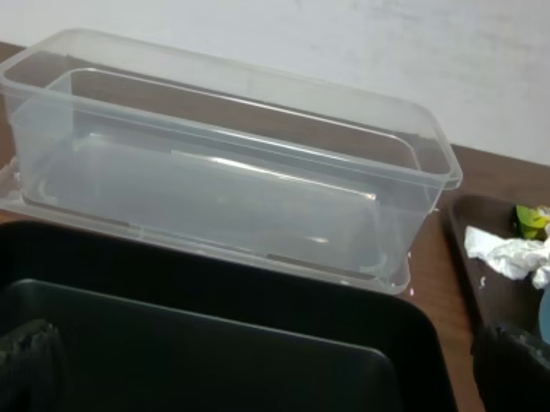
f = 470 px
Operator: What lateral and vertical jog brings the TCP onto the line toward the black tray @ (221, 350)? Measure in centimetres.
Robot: left by 2.7 cm and down by 14.2 cm
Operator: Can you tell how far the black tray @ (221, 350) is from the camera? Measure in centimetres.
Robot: 28.0 cm
